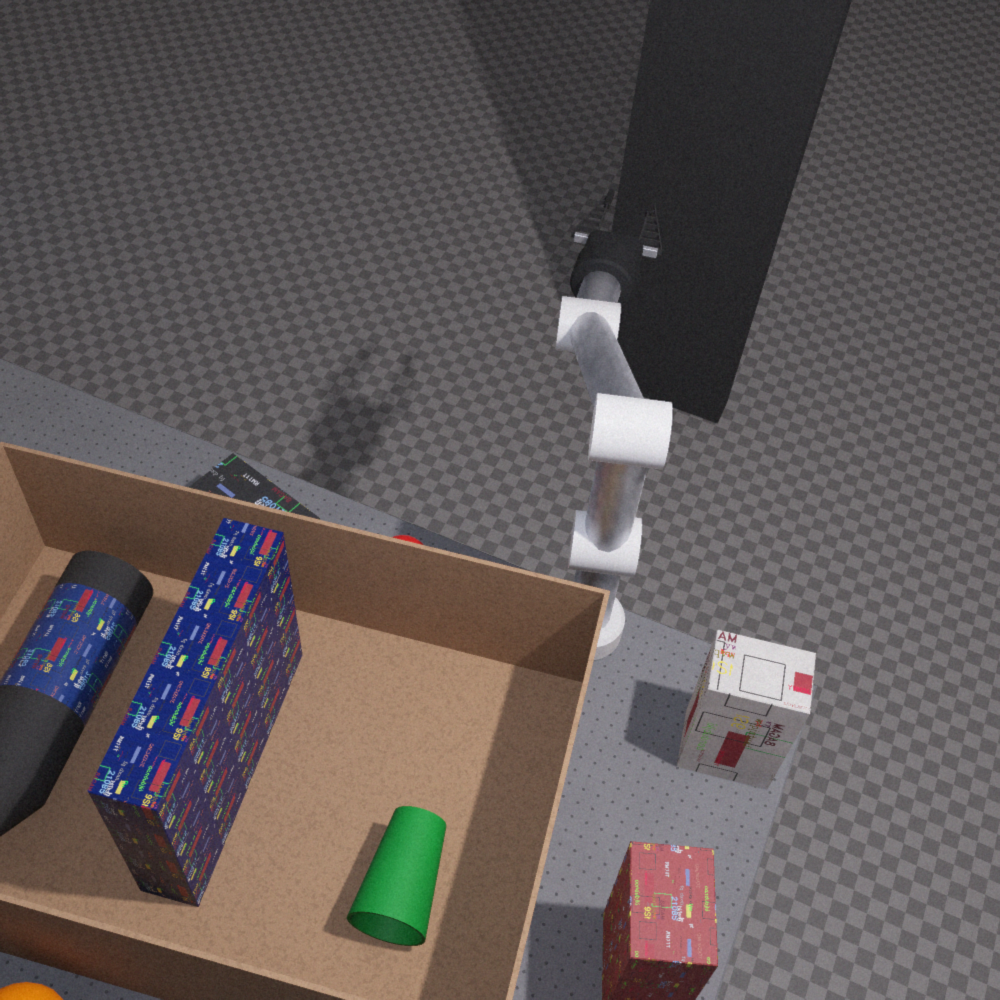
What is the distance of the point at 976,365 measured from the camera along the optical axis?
107.39 inches

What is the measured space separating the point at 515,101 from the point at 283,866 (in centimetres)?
256.0

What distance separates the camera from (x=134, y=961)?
3.106 ft

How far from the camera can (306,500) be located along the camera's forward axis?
53.33 inches

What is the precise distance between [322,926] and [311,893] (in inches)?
1.25

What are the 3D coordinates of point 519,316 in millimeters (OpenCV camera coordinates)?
(44, -415, 2738)

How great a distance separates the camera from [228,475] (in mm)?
1269

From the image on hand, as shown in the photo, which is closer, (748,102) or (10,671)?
(10,671)

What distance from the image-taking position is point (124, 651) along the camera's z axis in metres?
1.22

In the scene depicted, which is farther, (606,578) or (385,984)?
(606,578)

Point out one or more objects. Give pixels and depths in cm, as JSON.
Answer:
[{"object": "cup", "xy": [401, 879], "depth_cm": 103.1}]

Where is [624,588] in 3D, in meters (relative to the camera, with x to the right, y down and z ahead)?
(0.237, 0.169, 2.308)

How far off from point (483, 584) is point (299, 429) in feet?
4.71

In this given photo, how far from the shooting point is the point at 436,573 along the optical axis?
1143mm

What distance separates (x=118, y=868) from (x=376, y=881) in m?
0.24

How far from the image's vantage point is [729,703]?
1068mm

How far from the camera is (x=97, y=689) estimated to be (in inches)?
44.95

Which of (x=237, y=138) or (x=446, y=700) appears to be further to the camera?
(x=237, y=138)
